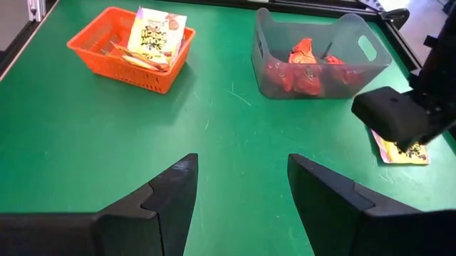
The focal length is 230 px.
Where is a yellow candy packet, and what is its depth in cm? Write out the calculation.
Position in the image: (415, 156)
Edge pixels: (378, 146), (429, 160)
Span in the image = √((429 - 378)² + (160 - 146)²) = 53 px
Physical span ≈ 7.5 cm
Distance from the camera = focal length · physical span / span in the image = 230 · 7.5 / 53 = 32.5 cm
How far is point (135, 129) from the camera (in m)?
0.320
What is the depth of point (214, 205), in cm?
27.5
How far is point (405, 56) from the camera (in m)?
0.484
